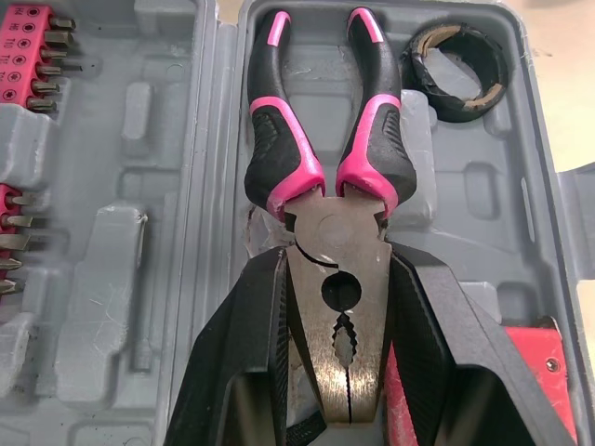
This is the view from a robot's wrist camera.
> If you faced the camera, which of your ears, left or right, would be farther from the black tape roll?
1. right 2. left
1
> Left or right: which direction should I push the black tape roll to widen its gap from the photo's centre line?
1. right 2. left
1
